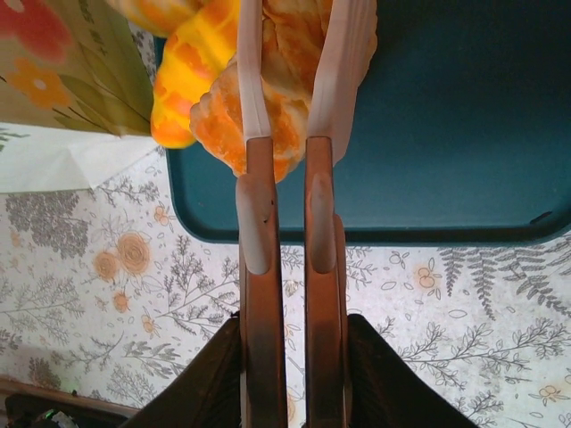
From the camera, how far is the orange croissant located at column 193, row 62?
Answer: Around 21.4 centimeters
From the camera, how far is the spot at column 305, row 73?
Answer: Around 13.6 centimeters
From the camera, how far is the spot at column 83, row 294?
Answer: Around 35.5 centimeters
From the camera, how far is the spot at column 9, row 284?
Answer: Around 40.5 centimeters
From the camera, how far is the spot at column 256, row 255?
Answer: Around 8.6 centimeters
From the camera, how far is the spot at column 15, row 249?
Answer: Around 39.1 centimeters
